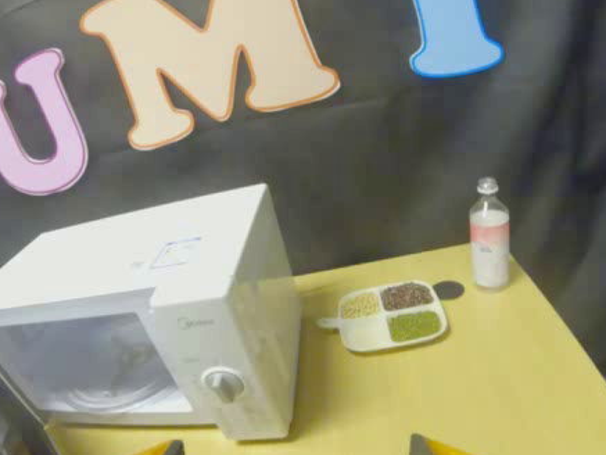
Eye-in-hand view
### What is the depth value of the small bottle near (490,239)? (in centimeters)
Roughly 60.2 cm.

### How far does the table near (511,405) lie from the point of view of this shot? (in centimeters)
Roughly 42.8 cm.

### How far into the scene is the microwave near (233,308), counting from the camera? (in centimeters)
Roughly 38.7 cm.

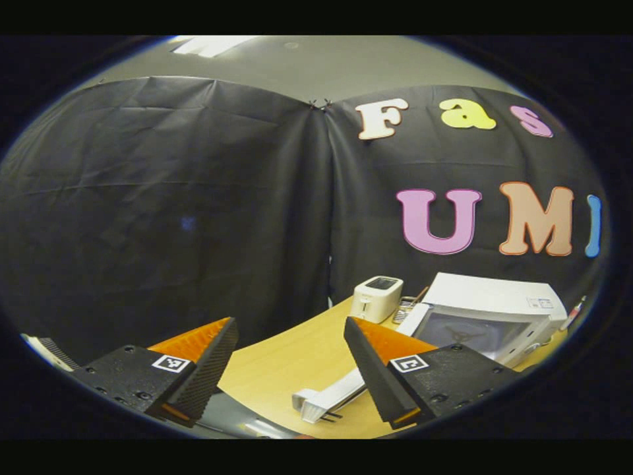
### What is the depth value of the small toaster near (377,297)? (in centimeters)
Roughly 62.0 cm.

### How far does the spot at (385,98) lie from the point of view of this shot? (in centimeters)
Roughly 73.5 cm.

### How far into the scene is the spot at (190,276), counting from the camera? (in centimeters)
Roughly 59.6 cm.

